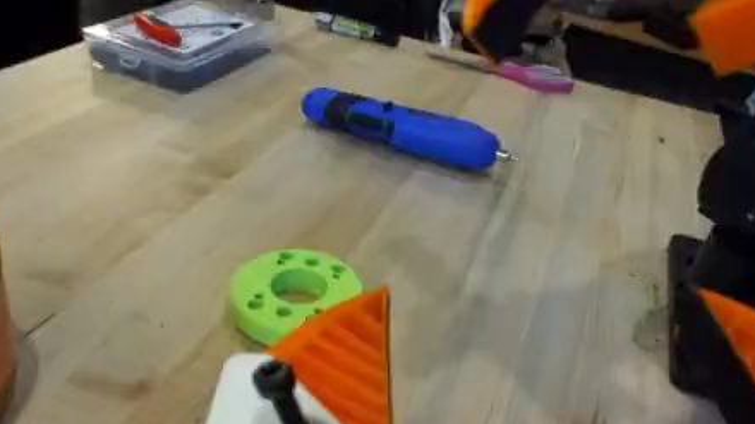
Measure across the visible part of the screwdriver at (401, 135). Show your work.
Real span ≈ 4.1 cm
Edge pixels: (397, 150), (409, 109)
Span in the image = √((409 − 397)² + (150 − 109)²) = 43 px
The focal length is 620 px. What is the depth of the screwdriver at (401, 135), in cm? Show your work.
Distance = focal length × real span / span in the image = 620 × 4.1 / 43 = 59.1 cm
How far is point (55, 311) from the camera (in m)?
0.392
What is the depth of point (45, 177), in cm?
50.9
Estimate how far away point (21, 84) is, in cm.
63.8
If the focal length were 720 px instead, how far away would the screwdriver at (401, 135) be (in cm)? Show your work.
Distance = focal length × real span / span in the image = 720 × 4.1 / 43 = 68.7 cm
